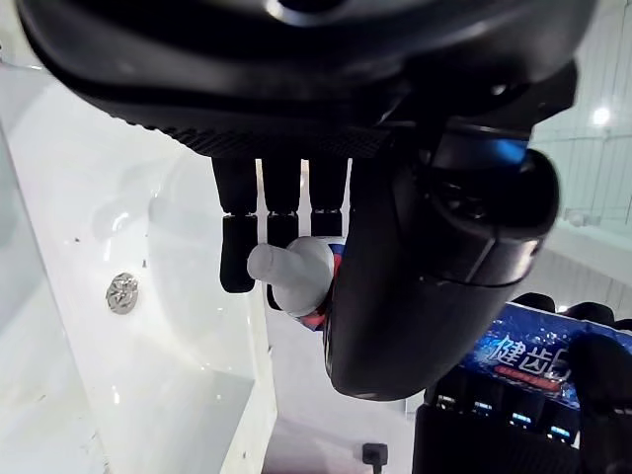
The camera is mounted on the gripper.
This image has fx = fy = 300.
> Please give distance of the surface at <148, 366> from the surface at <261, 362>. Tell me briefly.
Around 18.7 centimeters, point to point.
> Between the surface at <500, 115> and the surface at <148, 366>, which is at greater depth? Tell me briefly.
The surface at <148, 366> is more distant.
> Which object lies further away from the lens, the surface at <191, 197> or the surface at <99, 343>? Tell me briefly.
The surface at <191, 197>.
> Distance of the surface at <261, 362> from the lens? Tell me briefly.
That's 55.1 centimeters.
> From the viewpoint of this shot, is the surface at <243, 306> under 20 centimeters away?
no
